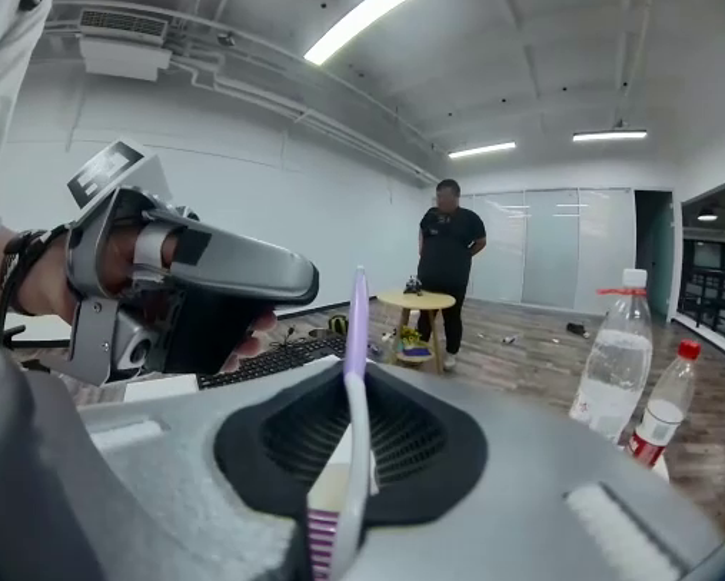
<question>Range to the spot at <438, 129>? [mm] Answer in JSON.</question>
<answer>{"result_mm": 3428}</answer>
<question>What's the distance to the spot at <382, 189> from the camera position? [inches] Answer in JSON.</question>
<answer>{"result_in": 151}</answer>
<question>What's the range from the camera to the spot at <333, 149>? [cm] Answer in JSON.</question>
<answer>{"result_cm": 293}</answer>
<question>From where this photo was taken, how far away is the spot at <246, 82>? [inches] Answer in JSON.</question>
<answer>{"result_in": 58}</answer>
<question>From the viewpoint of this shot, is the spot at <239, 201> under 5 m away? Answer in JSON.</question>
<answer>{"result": true}</answer>
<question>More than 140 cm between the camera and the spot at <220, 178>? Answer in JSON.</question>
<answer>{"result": true}</answer>
